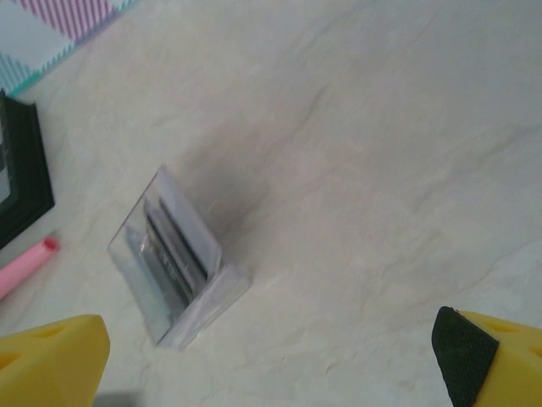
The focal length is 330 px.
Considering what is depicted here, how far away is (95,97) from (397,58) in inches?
14.15

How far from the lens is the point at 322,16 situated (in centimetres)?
30.0

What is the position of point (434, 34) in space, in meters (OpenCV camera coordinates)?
(0.129, -0.131, 0.254)

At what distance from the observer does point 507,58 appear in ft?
0.753

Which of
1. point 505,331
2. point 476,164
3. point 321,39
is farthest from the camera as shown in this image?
point 321,39

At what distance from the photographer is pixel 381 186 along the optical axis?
9.82 inches

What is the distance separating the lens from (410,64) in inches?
10.16

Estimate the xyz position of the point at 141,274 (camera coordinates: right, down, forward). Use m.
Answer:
(-0.105, 0.058, 0.277)

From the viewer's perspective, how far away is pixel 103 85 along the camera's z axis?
0.418m

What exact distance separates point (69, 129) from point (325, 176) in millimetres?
356

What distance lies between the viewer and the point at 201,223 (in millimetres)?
226

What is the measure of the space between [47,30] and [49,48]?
1.16 inches

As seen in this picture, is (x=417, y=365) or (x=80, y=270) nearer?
(x=417, y=365)

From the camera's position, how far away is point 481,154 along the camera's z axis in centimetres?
22.5

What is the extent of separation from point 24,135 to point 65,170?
0.081 metres

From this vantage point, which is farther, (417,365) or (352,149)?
(352,149)

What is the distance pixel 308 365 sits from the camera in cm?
24.8

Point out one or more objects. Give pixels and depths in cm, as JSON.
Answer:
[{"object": "translucent grey box", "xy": [178, 263], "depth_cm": 24.1}]
